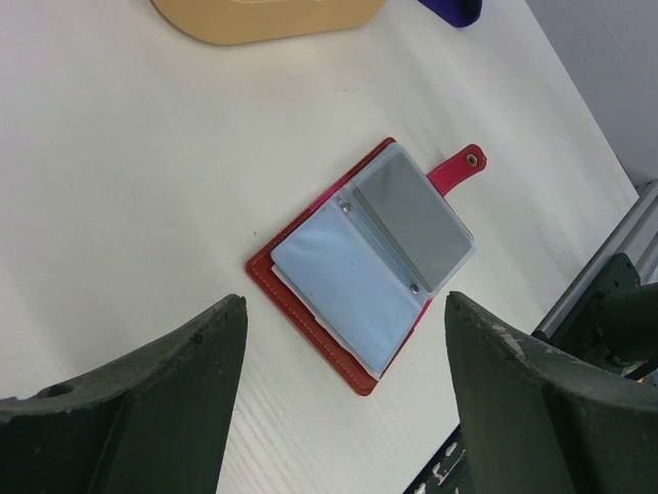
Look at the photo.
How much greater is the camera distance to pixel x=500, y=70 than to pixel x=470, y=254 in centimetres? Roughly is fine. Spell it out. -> thirteen centimetres
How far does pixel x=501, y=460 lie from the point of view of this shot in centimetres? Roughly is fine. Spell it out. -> nine centimetres
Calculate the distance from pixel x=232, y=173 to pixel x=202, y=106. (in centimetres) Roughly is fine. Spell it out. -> four centimetres
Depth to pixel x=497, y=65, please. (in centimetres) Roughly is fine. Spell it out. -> forty-five centimetres
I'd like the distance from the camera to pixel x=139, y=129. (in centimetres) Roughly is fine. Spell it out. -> twenty-four centimetres
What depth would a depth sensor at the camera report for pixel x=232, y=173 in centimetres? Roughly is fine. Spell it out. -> twenty-six centimetres
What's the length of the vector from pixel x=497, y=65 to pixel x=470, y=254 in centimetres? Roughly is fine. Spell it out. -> twenty-four centimetres
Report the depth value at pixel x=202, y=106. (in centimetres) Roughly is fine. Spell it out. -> twenty-six centimetres
